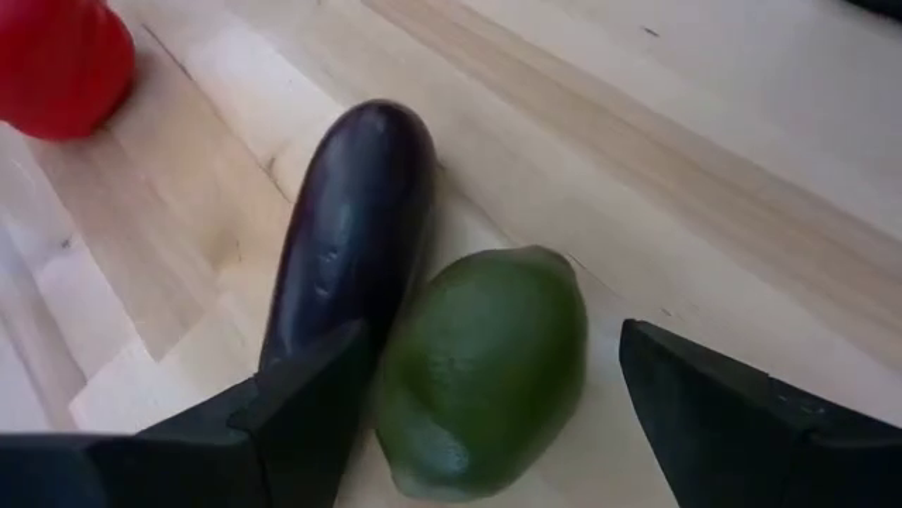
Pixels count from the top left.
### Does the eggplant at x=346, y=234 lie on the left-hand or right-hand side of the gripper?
Left!

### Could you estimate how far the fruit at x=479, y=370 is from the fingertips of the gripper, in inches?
It's 0.4 inches.

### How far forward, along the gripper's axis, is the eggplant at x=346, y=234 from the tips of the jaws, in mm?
Roughly 37 millimeters.

